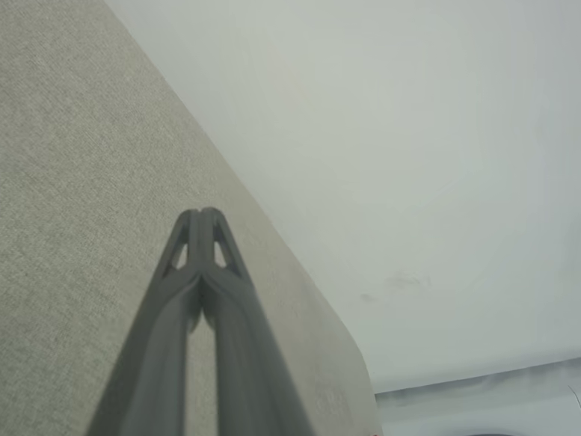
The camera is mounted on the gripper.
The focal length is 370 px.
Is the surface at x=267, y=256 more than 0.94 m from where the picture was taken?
no
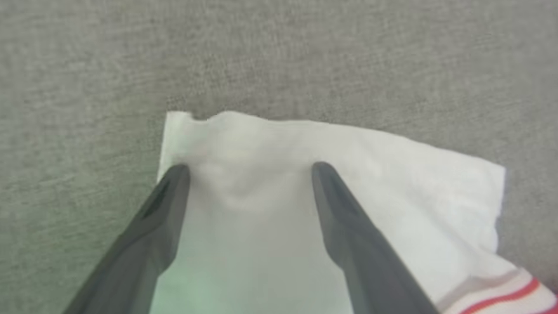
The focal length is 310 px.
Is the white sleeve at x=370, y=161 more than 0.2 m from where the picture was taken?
no
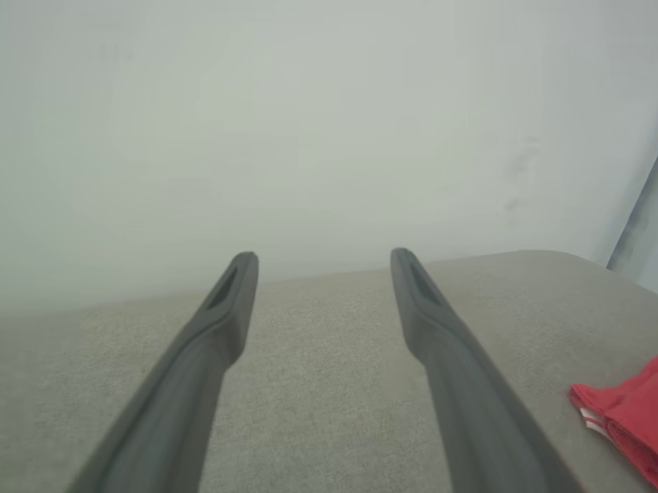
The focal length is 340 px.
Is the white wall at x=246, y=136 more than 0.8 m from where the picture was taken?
no
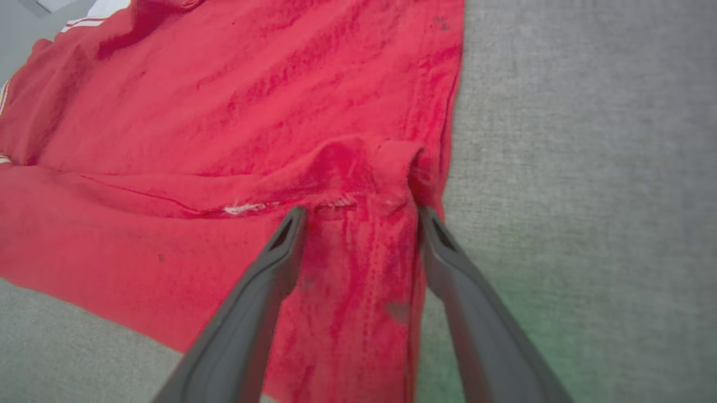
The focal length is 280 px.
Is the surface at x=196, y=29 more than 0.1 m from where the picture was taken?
yes
